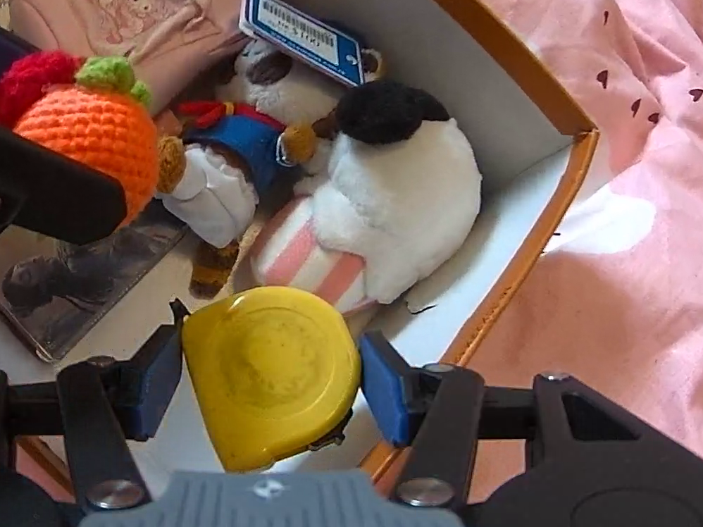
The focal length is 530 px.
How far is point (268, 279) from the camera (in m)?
0.22
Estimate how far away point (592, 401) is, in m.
0.07
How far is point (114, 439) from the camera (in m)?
0.07
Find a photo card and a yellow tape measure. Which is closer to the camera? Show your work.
Photo card: at (84, 275), depth ≈ 21.9 cm
Yellow tape measure: at (273, 378), depth ≈ 13.2 cm
Depths: 13.2 < 21.9
Answer: yellow tape measure
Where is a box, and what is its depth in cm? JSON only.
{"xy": [513, 51], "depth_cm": 19.0}
